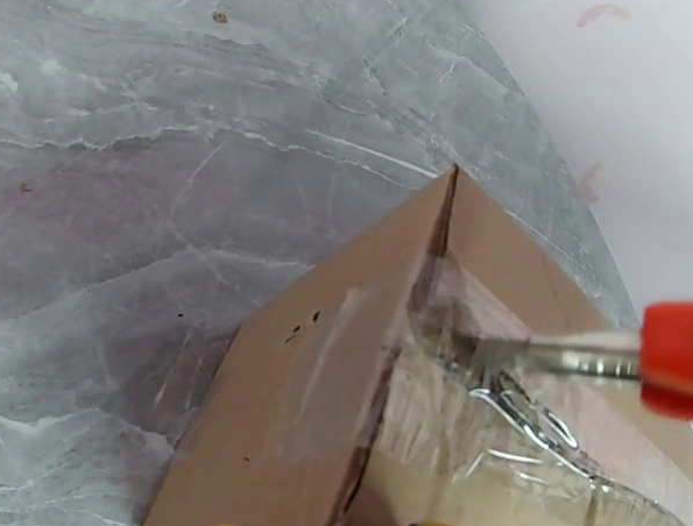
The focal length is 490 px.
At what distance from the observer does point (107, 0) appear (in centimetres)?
28.0

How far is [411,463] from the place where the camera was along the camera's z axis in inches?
3.64

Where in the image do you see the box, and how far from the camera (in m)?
(320,403), 0.113 m

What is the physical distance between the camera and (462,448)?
0.100m

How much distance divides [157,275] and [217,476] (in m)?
0.133

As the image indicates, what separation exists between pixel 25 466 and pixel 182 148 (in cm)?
19.9

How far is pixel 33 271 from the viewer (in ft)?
0.686

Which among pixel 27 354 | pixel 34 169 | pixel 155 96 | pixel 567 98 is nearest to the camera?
pixel 27 354

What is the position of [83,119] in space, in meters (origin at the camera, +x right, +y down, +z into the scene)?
(-0.153, -0.088, 0.248)

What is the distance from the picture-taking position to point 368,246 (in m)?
0.153

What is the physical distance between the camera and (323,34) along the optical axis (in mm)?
383

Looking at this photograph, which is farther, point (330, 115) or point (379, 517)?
point (330, 115)

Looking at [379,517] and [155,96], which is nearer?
[379,517]

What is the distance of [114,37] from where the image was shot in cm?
27.5

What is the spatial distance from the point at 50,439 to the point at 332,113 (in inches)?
11.27

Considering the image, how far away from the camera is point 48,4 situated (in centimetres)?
25.3

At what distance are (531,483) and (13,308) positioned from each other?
0.760 feet

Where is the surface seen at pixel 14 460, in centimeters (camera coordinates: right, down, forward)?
(-15.6, 8.9, 17.4)
